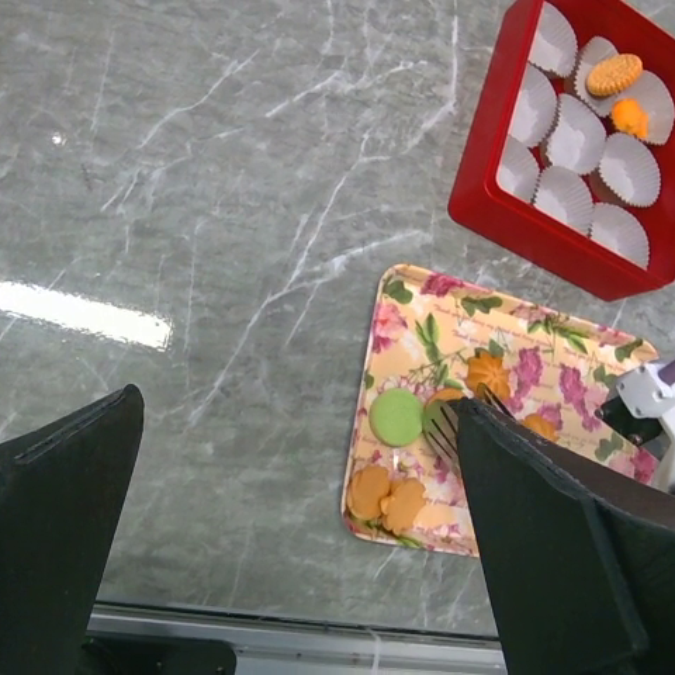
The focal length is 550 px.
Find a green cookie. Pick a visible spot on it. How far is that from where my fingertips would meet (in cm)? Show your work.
Where the fingertips would meet: at (298, 406), depth ≈ 14.9 cm
Green cookie: at (395, 414), depth ≈ 42.4 cm
Forward = object depth − fingertip depth = 42.4 − 14.9 = 27.5 cm
Right of the fingertips ≈ 6.4 cm
Down from the fingertips ≈ 3.8 cm
Distance = √(forward² + right² + down²) = √(27.5² + 6.4² + 3.8²) = 28.5 cm
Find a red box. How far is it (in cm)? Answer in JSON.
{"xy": [480, 207], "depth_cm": 44.6}
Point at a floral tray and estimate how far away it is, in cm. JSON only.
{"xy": [436, 322], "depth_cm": 45.5}
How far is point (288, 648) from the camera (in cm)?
38.2
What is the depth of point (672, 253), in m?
0.484
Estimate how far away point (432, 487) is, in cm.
43.2
